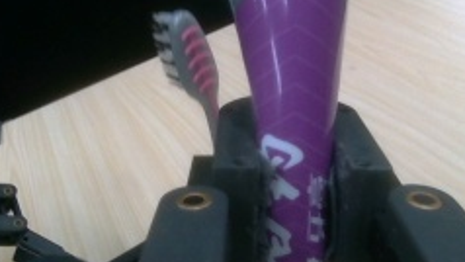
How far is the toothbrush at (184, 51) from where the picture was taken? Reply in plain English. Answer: I'd say 0.131 metres.
